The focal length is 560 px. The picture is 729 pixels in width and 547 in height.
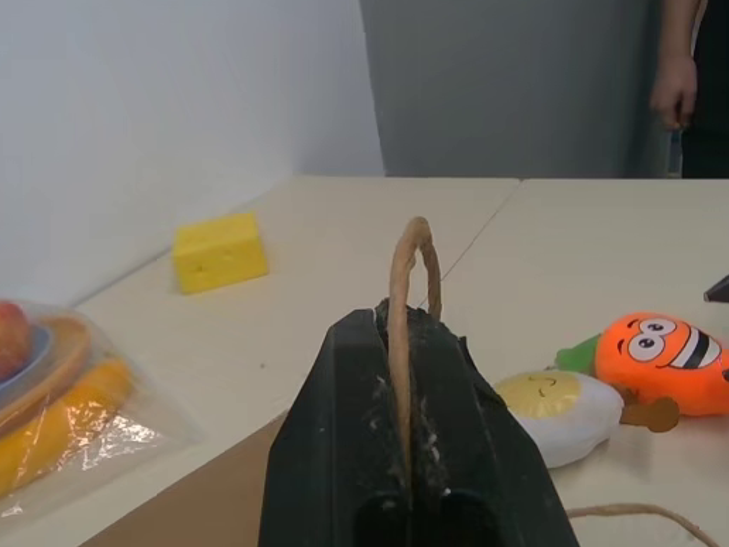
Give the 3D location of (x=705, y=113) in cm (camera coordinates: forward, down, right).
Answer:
(94.4, -26.4, 56.3)

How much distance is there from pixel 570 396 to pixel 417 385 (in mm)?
265

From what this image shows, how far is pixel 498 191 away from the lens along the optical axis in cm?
72.0

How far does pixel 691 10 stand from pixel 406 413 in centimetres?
108.9

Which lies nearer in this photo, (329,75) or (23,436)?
(23,436)

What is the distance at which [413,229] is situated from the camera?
0.334 ft

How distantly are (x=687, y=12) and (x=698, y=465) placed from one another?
2.865 feet

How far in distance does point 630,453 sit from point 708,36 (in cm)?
86.1

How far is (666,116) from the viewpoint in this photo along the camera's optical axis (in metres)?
0.980

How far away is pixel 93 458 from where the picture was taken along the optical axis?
0.373 meters

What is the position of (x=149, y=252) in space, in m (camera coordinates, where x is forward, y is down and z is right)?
(0.712, -0.027, -0.280)

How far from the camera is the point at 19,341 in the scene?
45.0 cm

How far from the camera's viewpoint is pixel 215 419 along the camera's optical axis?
0.405 m

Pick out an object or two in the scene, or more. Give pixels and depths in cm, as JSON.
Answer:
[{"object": "person", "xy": [718, 55], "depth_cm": 90.7}]

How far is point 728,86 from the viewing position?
909 millimetres

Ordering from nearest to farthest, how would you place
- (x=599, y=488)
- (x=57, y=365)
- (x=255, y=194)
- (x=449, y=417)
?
(x=449, y=417)
(x=599, y=488)
(x=57, y=365)
(x=255, y=194)

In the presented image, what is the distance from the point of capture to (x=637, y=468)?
0.311m

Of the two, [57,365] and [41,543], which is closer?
[41,543]
